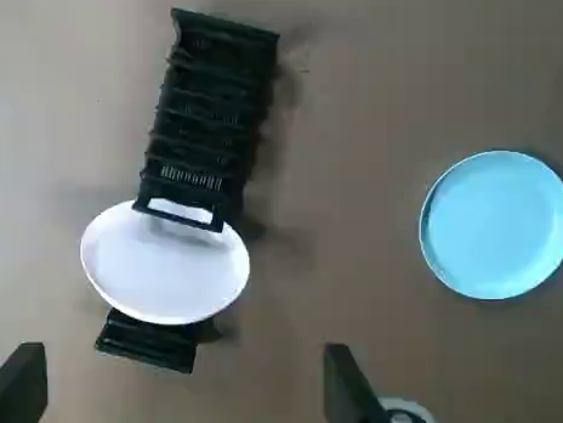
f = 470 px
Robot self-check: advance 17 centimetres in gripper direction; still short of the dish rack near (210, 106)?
Yep.
